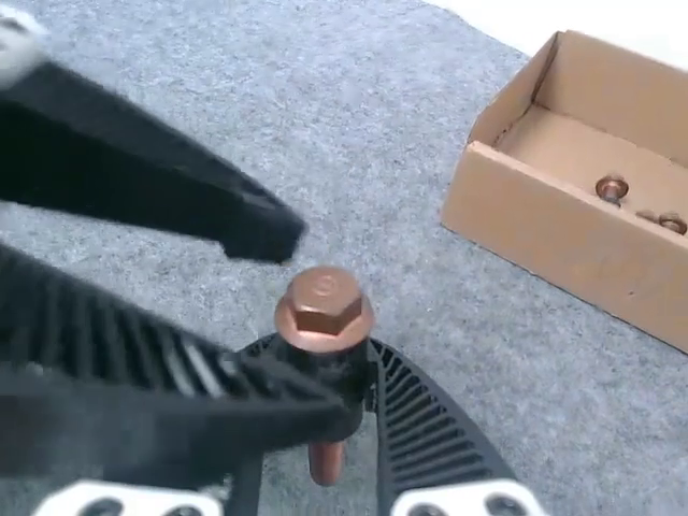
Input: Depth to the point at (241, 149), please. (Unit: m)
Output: 0.345m
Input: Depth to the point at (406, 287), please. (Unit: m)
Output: 0.286m
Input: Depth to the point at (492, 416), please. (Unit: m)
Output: 0.245m
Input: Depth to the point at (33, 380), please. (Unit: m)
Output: 0.061m
